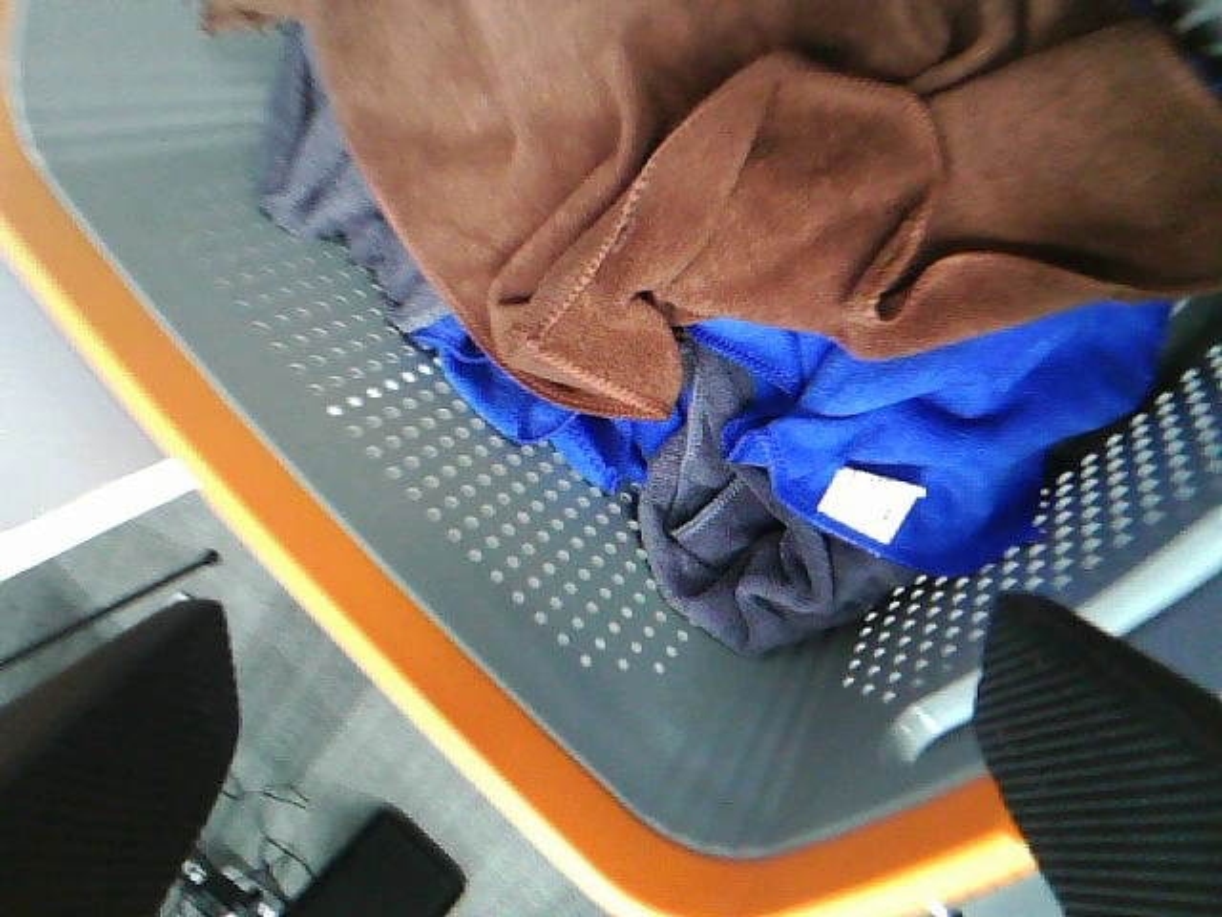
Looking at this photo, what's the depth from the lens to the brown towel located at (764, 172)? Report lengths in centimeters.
About 28 centimeters.
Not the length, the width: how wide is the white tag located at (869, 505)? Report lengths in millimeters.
About 26 millimeters, judging by the image.
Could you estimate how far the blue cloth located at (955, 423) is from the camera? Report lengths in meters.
Approximately 0.30 meters.
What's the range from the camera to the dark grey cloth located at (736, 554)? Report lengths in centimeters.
The camera is 37 centimeters from the dark grey cloth located at (736, 554).
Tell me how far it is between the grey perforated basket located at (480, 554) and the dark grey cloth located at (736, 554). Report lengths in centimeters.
10 centimeters or so.
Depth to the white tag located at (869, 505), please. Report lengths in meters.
Somewhere near 0.32 meters.
